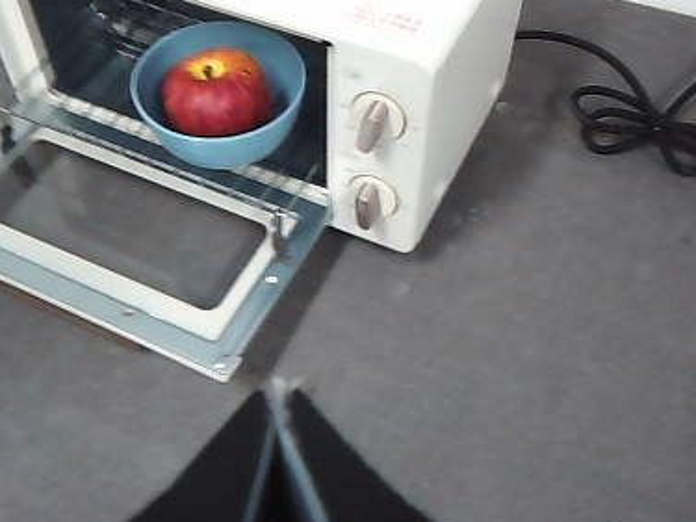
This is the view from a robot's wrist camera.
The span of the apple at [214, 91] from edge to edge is 7.0 cm.
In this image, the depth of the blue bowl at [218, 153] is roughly 56.7 cm.
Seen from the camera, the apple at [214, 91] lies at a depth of 55.1 cm.
